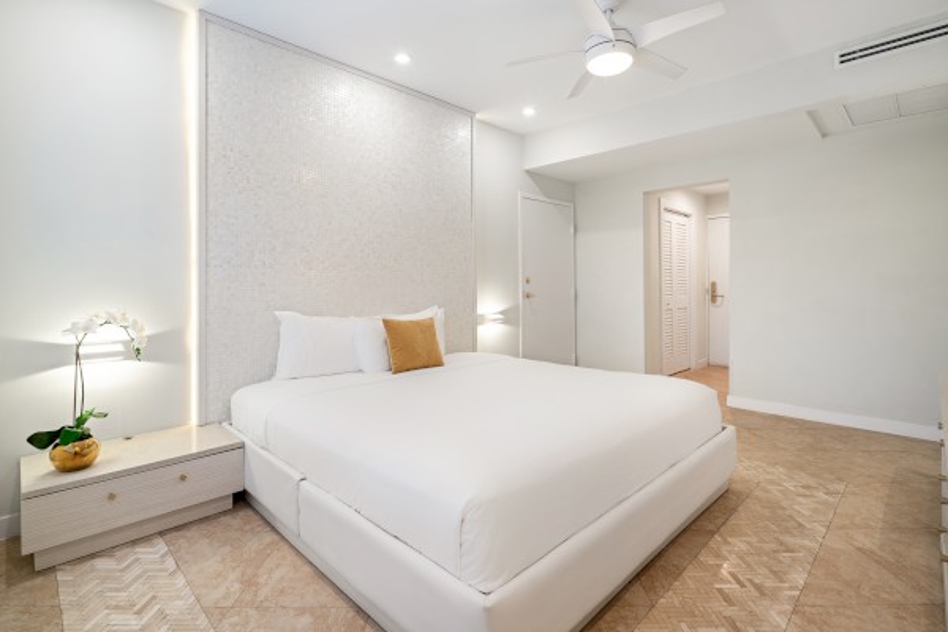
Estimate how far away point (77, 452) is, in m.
1.938
